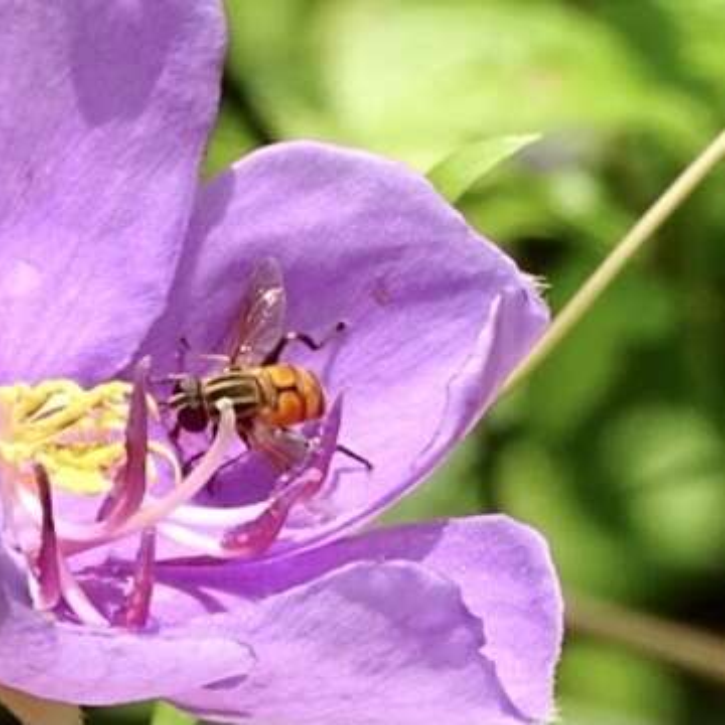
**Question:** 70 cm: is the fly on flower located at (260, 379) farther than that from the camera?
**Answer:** No.

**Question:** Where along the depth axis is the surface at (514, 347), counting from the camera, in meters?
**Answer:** Approx. 0.282 m.

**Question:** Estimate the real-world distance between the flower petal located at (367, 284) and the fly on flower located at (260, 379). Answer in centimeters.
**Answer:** Approx. 1.2 cm.

